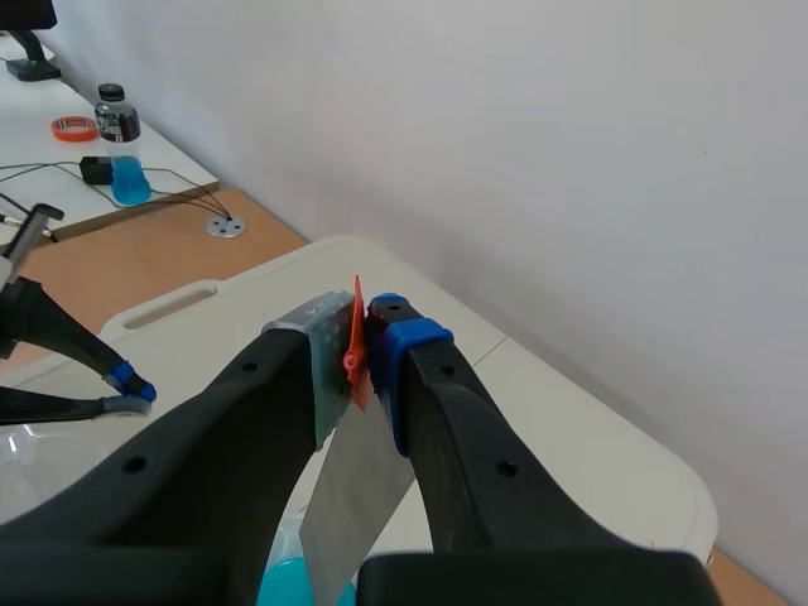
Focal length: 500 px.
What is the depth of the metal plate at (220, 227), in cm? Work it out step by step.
True span ≈ 7.3 cm
Edge pixels: (207, 227), (245, 227)
Apparent span = 245 - 207 = 38 px
Depth = focal length · true span / apparent span = 500 · 7.3 / 38 = 96.1 cm
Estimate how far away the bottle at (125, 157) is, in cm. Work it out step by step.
True span ≈ 22.1 cm
Edge pixels: (109, 83), (136, 203)
Apparent span = √((136 - 109)² + (203 - 83)²) = 123 px
Depth = focal length · true span / apparent span = 500 · 22.1 / 123 = 89.8 cm
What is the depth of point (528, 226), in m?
0.676
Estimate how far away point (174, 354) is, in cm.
48.4
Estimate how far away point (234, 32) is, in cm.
88.1
